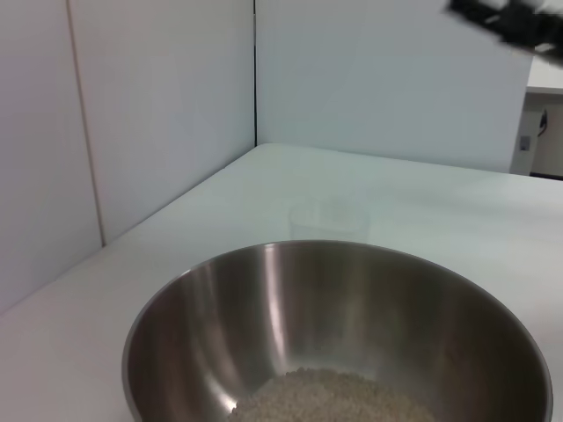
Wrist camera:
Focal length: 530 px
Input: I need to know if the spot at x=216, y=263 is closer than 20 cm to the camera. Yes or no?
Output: no
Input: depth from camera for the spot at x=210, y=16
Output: Its depth is about 69.5 cm.
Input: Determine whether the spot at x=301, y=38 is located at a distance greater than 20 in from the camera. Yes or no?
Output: yes
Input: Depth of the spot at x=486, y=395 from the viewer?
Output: About 31.3 cm from the camera.
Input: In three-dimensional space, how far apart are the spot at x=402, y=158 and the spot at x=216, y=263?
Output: The distance is about 52.8 cm.
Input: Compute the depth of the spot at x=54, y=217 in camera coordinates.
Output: 49.2 cm from the camera.
